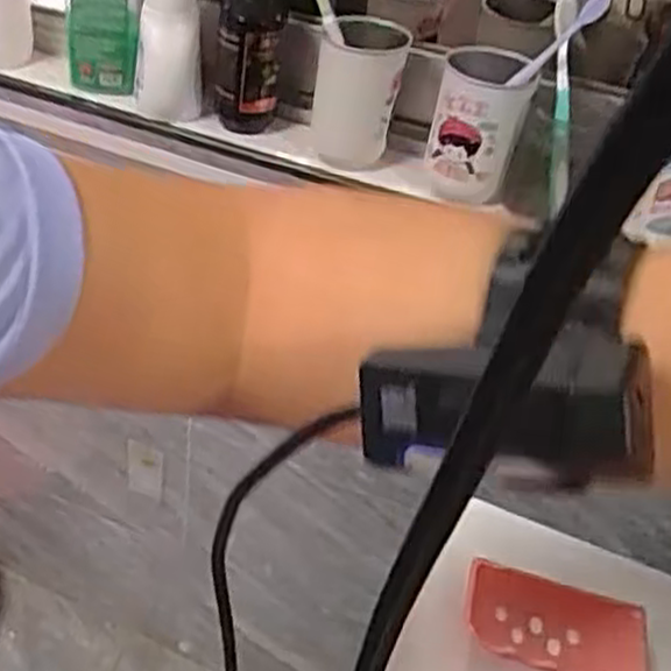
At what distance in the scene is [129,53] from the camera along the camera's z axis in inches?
33.52

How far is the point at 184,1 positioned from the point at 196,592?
94.9 cm

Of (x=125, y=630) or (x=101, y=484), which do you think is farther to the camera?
(x=125, y=630)

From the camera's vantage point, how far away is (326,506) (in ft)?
3.687

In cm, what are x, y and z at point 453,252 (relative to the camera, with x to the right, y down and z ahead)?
(3.3, -2.4, 25.5)

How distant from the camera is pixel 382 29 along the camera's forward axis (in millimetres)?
843

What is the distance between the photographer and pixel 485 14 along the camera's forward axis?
0.918 metres

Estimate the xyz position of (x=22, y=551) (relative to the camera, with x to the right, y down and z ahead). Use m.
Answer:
(-0.571, 0.396, 1.537)

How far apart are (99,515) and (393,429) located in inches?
48.98

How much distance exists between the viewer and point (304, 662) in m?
1.359

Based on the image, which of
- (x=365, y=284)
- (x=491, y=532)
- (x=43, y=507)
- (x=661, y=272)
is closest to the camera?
(x=661, y=272)

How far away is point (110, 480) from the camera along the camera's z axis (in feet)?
4.248

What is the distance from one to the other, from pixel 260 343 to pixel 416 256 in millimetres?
55

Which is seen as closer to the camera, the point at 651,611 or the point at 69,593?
the point at 651,611

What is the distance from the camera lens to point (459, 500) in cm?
11.4

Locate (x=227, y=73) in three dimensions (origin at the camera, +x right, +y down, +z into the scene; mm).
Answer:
(-105, -254, 839)

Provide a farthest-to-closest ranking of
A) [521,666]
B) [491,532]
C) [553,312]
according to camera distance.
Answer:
1. [491,532]
2. [521,666]
3. [553,312]

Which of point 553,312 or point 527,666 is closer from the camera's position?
point 553,312

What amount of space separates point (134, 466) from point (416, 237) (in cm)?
104.6

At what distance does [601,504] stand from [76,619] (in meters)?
1.016

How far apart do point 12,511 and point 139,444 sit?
438 millimetres

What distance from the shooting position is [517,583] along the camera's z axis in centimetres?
69.7

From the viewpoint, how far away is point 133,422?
3.806 feet
